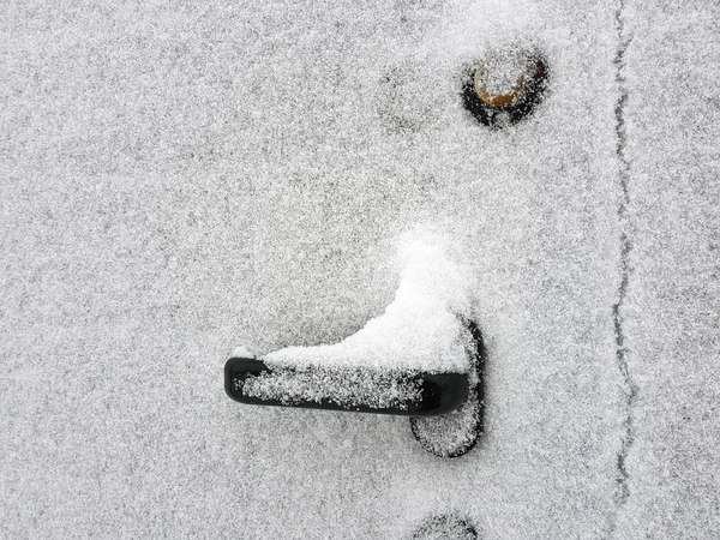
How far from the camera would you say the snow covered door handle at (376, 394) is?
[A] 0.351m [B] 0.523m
A
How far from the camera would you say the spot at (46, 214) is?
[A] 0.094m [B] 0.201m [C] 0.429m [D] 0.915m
C
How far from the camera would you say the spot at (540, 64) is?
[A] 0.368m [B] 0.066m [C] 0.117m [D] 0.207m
A
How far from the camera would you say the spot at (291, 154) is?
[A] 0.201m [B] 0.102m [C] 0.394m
C
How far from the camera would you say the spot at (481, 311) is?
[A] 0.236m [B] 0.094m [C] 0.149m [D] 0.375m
D
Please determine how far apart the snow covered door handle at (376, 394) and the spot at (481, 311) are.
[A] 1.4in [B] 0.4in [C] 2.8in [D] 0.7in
C
